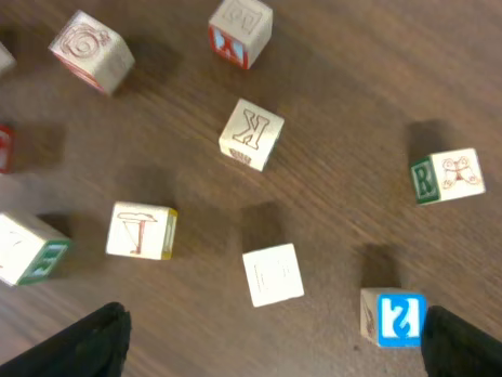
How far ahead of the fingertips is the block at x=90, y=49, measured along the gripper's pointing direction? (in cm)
Approx. 15.5 centimetres
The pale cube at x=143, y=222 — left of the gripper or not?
Yes
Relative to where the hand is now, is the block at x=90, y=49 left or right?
Left
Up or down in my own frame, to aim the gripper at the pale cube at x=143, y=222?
Down
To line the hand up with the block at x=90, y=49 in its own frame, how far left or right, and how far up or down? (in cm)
11.2 centimetres left; 6.3 centimetres up
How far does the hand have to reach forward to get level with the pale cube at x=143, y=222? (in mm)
Approx. 102 millimetres
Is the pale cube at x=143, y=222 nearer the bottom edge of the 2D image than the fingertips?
No
